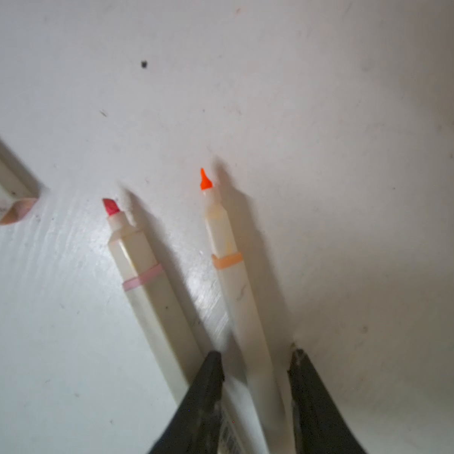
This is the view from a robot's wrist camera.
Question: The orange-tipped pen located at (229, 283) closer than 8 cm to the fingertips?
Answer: Yes

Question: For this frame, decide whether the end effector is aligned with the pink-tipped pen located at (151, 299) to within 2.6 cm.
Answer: No

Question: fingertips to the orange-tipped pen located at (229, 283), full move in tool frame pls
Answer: Left by 0.8 cm / up by 3.0 cm / forward by 0.7 cm

